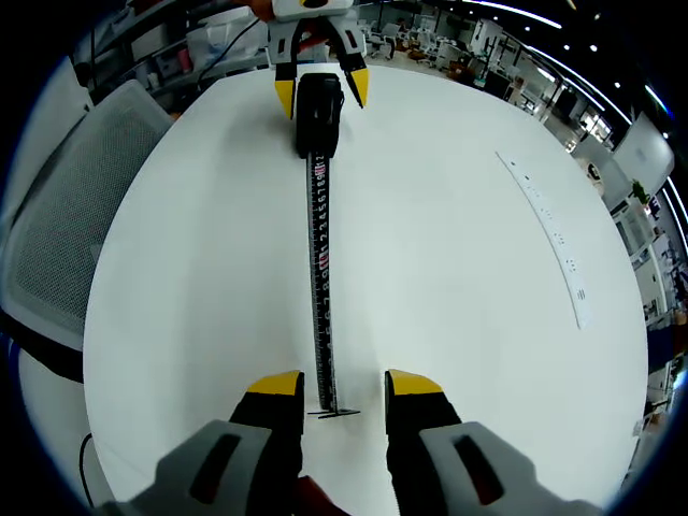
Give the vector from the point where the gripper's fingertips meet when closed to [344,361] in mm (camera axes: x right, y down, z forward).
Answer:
(-6, 1, 16)

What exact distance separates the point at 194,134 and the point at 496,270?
0.44 meters

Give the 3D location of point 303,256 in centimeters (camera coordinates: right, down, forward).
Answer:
(-3.4, -0.8, 17.2)

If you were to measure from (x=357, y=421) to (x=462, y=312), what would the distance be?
0.374 ft

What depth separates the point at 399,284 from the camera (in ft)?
0.55

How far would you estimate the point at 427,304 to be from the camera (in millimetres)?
163

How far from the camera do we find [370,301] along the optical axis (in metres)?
0.16

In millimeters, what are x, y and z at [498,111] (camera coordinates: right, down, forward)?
(422, -436, 421)

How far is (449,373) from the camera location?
0.14 metres

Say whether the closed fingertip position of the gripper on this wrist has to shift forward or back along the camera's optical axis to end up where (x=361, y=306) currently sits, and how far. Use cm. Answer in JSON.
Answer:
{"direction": "forward", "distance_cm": 3.3}

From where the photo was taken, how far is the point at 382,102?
312 millimetres

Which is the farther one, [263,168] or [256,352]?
[263,168]

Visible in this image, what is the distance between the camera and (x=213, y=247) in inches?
6.64

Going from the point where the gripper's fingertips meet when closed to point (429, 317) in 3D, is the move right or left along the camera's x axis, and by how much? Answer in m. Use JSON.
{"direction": "right", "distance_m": 0.056}

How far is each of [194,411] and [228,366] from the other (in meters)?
0.05

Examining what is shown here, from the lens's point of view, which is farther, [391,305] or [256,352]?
[391,305]

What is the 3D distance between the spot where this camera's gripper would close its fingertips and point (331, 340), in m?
0.03

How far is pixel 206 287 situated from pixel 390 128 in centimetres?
29.1

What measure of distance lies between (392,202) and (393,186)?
0.075 ft

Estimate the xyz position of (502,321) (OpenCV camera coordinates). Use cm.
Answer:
(13.4, 4.8, 16.1)

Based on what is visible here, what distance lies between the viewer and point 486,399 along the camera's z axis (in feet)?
0.43

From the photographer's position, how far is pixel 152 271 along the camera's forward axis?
0.15 metres

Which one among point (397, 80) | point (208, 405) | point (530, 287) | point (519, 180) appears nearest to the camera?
point (208, 405)

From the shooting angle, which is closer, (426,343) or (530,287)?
(426,343)

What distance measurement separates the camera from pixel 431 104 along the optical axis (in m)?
0.34

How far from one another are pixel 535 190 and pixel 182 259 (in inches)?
18.55

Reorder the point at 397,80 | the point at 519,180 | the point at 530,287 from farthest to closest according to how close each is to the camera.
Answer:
1. the point at 397,80
2. the point at 519,180
3. the point at 530,287
